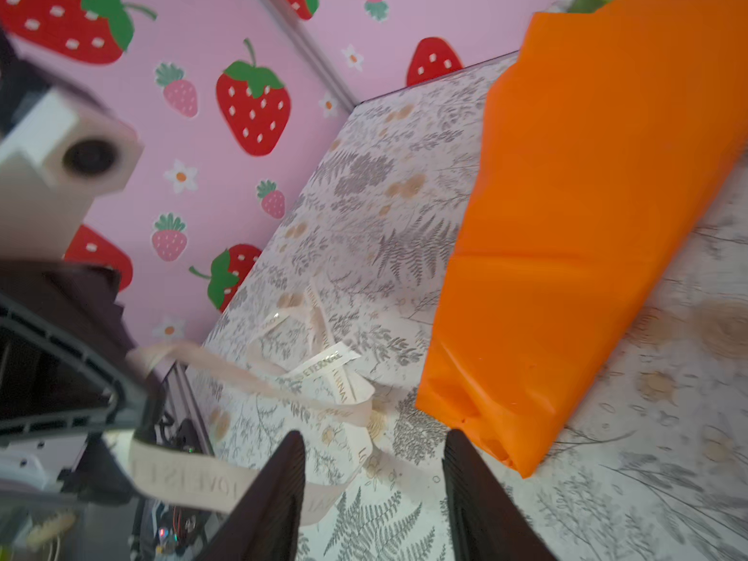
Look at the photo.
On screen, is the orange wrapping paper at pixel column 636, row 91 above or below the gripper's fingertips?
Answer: Above
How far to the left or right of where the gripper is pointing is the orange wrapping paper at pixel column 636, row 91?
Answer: Right by 226 millimetres
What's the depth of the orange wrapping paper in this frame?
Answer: 273 millimetres
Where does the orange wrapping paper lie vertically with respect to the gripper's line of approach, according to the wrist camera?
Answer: Up by 87 millimetres
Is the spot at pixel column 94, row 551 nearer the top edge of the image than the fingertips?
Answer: No
